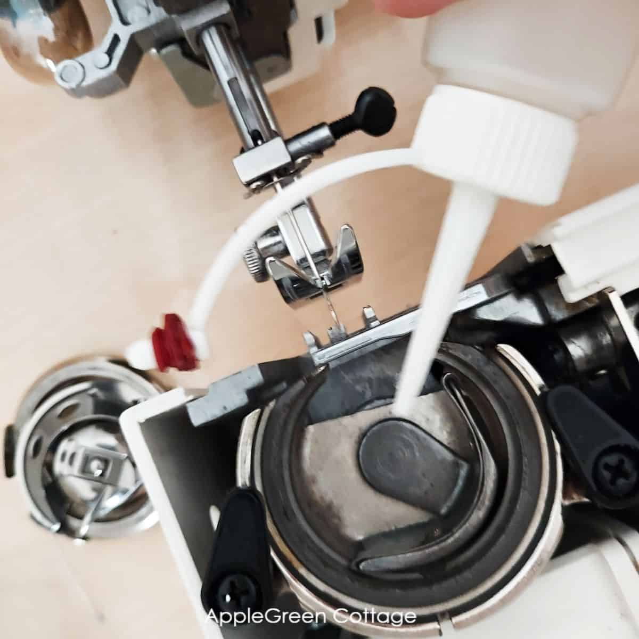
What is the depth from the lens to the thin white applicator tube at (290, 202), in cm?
9.3
